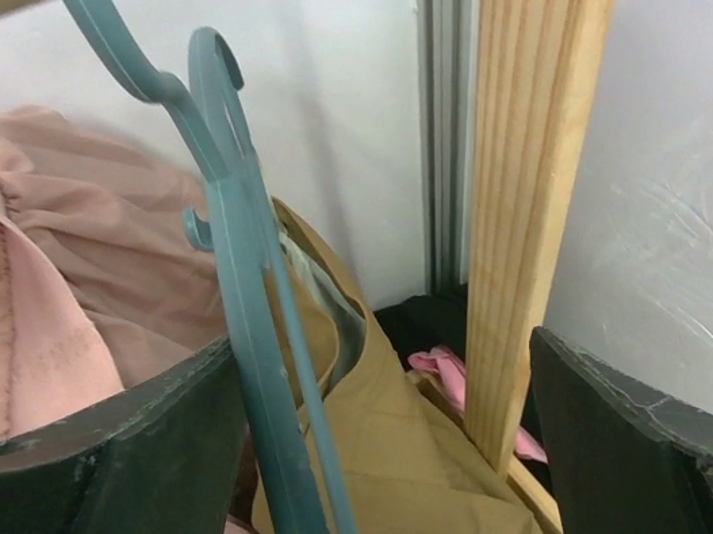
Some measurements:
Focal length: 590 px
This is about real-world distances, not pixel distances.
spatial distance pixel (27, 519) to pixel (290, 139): 407 millimeters
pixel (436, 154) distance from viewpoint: 530 millimeters
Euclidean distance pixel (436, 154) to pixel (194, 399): 455 millimeters
